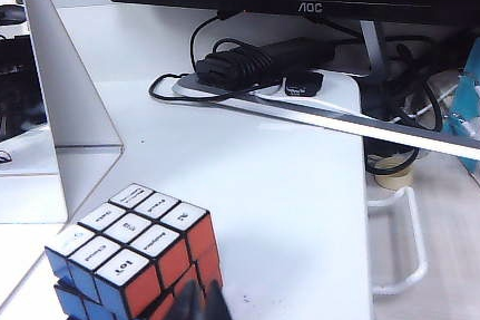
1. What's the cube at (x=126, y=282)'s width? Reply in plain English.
The width of the cube at (x=126, y=282) is 2.8 cm.
